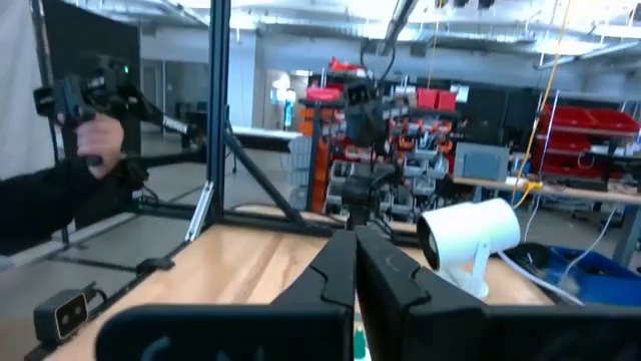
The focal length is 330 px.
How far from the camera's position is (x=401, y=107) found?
0.620 metres

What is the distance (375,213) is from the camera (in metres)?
0.803

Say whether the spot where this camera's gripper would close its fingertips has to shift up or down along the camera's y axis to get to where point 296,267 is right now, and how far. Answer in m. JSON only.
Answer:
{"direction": "down", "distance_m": 0.147}

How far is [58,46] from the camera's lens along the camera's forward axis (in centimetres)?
189.1

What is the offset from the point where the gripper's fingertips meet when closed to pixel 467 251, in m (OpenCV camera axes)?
(0.232, 0.097, 0.434)

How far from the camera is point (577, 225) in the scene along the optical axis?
3435 millimetres

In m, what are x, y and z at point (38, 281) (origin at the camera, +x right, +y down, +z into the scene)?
(-1.635, 0.570, 1.852)

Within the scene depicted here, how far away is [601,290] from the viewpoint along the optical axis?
2.079 meters

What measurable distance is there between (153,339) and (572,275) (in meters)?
2.722

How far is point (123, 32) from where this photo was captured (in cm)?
235.7

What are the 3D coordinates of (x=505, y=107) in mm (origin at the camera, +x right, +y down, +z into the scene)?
(2186, -888, 3864)

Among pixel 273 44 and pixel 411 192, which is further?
pixel 273 44

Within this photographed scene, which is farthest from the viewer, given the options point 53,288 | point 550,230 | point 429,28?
point 429,28

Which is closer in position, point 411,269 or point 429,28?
point 411,269

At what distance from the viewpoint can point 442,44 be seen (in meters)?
4.418

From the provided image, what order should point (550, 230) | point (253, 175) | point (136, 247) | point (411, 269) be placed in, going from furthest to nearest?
1. point (550, 230)
2. point (136, 247)
3. point (253, 175)
4. point (411, 269)

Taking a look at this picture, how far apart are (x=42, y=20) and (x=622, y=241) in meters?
4.191

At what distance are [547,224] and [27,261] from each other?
444.9 centimetres

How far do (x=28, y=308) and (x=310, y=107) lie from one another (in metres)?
2.052

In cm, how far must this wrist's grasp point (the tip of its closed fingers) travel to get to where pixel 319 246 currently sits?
63.9

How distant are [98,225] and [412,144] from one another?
2.522 m

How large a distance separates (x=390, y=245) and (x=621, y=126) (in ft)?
14.915

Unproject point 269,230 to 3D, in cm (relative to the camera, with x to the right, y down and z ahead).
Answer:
(-12.9, 11.8, 79.8)

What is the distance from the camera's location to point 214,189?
2.555 ft

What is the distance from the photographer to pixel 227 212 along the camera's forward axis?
2.747 feet

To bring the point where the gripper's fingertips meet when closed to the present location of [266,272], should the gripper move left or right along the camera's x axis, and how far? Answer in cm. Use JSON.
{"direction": "left", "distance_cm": 11.4}

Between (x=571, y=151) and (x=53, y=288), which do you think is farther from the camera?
(x=571, y=151)
